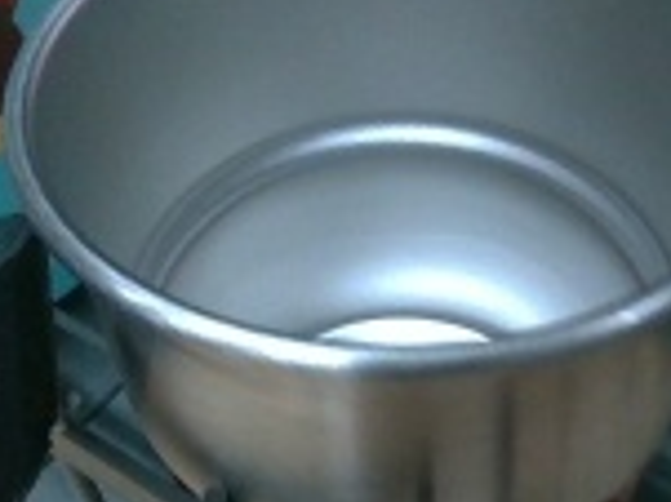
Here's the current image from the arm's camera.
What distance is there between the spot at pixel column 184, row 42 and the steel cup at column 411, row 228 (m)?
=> approximately 0.042 metres
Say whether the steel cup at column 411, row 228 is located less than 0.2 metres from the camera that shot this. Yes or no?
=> yes
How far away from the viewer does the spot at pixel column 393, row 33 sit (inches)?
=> approximately 5.3 inches
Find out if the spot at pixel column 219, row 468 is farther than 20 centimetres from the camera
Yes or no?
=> no
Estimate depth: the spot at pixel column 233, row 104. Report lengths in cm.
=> approximately 13.3 centimetres
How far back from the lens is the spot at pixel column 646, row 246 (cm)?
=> approximately 11.7 centimetres
